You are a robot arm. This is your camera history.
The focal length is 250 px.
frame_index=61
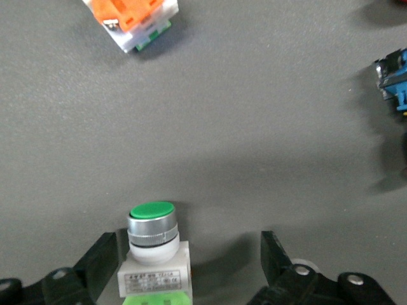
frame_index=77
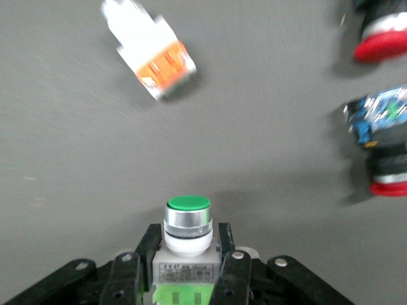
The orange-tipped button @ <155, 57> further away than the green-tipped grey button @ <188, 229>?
Yes

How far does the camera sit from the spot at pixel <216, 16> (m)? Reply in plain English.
Around 0.186 m.

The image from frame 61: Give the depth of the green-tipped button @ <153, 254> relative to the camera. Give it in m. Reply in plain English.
About 0.131 m from the camera.

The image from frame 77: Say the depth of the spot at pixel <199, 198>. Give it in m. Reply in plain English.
I'd estimate 0.154 m.

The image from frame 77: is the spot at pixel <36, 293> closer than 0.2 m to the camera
Yes

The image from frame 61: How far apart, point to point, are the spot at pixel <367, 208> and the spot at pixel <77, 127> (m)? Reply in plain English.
My estimate is 0.192 m.

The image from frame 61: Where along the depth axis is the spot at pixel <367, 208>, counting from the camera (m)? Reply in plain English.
0.162 m, roughly.

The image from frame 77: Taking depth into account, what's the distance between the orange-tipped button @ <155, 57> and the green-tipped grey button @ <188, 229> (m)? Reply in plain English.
Close to 0.110 m.

